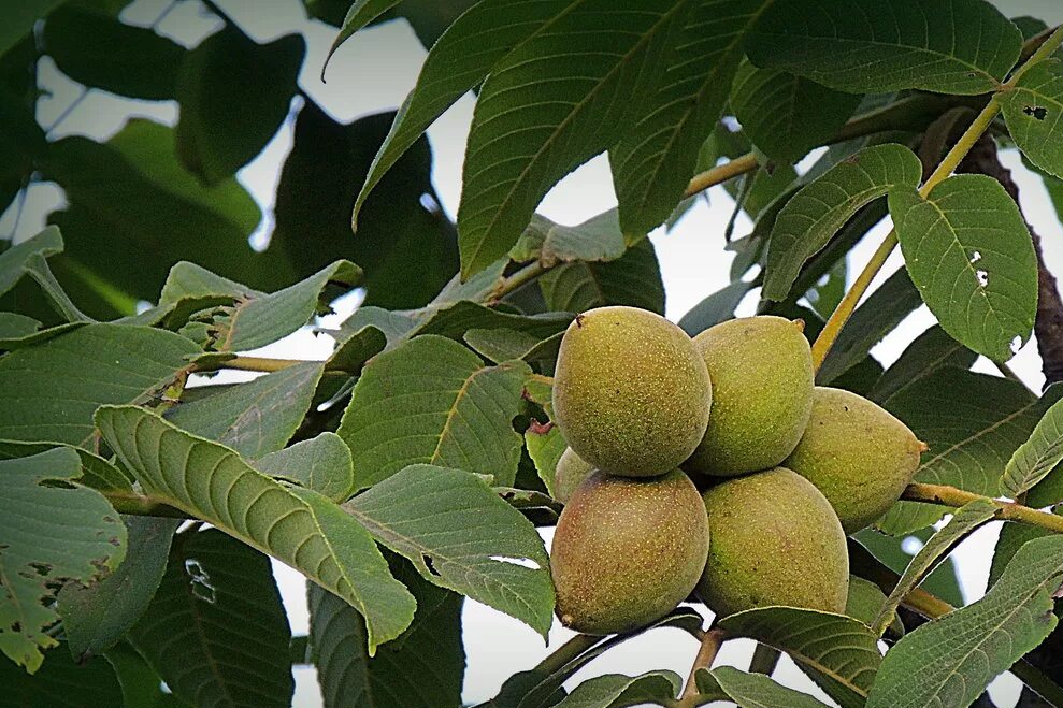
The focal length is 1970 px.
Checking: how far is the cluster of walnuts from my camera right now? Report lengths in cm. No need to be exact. About 56cm.
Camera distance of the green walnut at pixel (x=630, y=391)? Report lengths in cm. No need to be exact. It's about 53cm away.
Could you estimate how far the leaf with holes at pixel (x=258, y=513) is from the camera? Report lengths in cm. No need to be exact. The depth is 47cm.
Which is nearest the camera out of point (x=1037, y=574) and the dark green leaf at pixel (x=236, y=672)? Point (x=1037, y=574) is in front.
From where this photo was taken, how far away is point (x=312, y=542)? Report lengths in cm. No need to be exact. The depth is 46cm.
